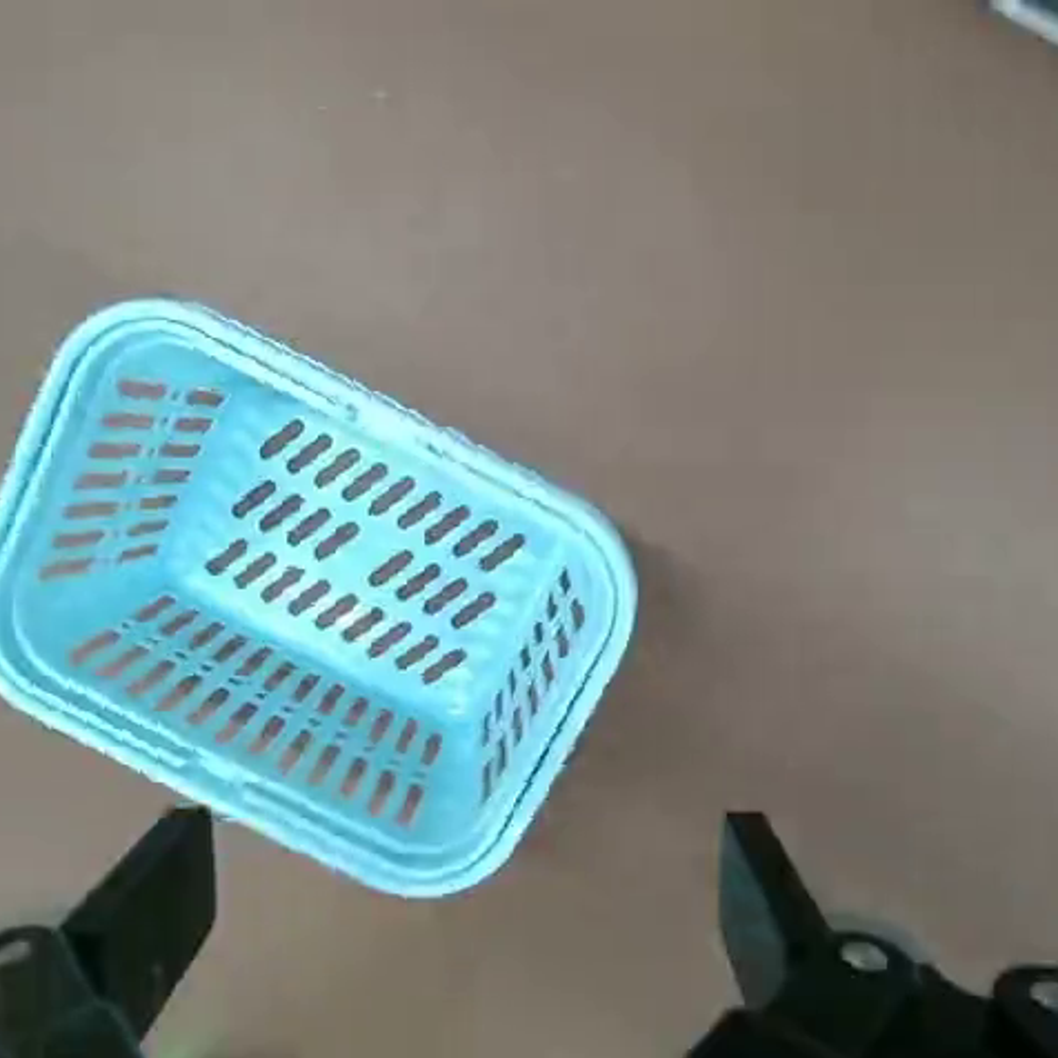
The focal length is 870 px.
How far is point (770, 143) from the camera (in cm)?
56.8
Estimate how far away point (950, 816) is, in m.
0.63
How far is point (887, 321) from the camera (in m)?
0.58
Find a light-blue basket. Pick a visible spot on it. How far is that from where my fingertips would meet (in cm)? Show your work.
Where the fingertips would meet: at (471, 825), depth: about 15.6 cm
Light-blue basket: at (294, 587), depth: about 62.5 cm
Ahead = object depth - fingertip depth = 62.5 - 15.6 = 46.9 cm
Right of the fingertips: about -15.3 cm
Down from the fingertips: about -2.0 cm
Total distance = sqrt(ahead^2 + right^2 + down^2) = sqrt(46.9^2 + (-15.3)^2 + (-2.0)^2) = 49.4 cm
